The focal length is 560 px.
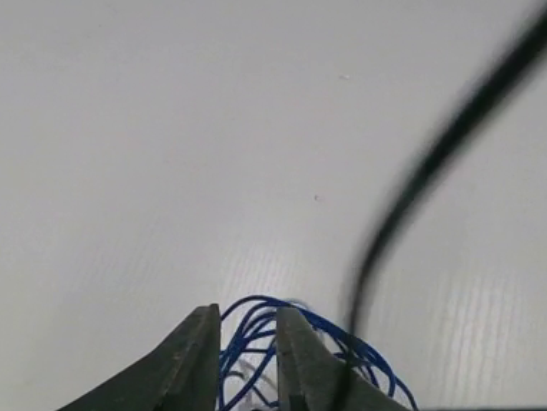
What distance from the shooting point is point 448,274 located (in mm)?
295

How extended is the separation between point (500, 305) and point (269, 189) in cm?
13.8

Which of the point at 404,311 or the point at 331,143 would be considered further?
the point at 331,143

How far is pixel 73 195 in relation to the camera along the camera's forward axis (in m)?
0.318

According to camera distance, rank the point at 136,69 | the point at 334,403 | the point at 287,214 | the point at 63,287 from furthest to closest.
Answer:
the point at 136,69 > the point at 287,214 > the point at 63,287 > the point at 334,403

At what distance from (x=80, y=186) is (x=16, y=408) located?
12.5 centimetres

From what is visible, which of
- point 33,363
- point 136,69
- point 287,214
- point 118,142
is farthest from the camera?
point 136,69

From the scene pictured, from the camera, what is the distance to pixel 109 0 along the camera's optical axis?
40.0 centimetres

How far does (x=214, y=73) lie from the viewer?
366 millimetres

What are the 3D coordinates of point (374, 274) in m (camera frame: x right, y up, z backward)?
(0.053, -0.036, -0.294)

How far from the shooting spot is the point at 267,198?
31.8cm

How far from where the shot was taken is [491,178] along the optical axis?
32.6cm

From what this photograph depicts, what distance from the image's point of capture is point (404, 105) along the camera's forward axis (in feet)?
1.159

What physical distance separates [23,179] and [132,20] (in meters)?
0.137

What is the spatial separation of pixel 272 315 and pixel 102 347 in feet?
0.283

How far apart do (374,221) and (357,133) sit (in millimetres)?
60

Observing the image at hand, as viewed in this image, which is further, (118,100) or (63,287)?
(118,100)

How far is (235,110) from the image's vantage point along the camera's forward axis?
35.0cm

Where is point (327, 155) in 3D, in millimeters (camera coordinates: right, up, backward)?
(31, 29, -333)

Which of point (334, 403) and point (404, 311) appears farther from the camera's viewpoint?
point (404, 311)

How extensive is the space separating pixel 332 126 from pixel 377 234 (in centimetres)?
7.6

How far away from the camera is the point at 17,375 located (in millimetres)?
264

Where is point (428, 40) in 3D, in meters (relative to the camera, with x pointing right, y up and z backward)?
(0.103, 0.109, -0.382)
